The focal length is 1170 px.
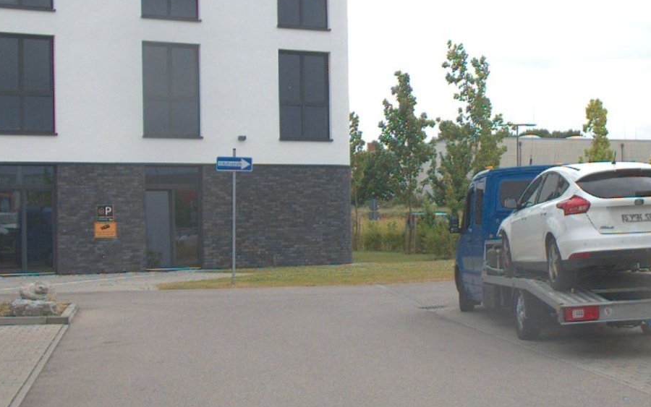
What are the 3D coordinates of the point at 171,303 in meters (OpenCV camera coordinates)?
(-2.85, 1.77, 21.78)

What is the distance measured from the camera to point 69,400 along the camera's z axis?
1019cm

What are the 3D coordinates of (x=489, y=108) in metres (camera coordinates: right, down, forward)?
(5.49, -3.03, 38.86)

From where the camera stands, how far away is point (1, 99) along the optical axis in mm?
31494

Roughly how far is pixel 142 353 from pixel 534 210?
5.26m

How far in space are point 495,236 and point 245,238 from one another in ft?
56.0

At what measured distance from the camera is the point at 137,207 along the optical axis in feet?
107

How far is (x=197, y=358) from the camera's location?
13.1m

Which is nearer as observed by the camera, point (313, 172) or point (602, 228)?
point (602, 228)

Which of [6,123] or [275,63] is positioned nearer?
[6,123]

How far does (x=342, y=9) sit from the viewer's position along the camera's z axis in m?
35.6

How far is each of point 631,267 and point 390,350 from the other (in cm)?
301

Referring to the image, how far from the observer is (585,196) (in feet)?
44.2

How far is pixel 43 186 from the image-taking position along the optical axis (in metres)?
31.7

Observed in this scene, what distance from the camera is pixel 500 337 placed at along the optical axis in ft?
51.2

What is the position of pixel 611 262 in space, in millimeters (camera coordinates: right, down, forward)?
(3242, 633, 13096)

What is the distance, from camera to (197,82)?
33.7 m

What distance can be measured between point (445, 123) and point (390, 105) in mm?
6892

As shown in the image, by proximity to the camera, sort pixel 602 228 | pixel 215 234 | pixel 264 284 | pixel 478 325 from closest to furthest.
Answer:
pixel 602 228 → pixel 478 325 → pixel 264 284 → pixel 215 234

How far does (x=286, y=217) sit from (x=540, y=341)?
66.0 ft

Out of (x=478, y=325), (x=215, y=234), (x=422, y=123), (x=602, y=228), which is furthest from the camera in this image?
(x=422, y=123)

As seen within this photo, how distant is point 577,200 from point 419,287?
1179cm

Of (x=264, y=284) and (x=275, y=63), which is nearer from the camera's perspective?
(x=264, y=284)
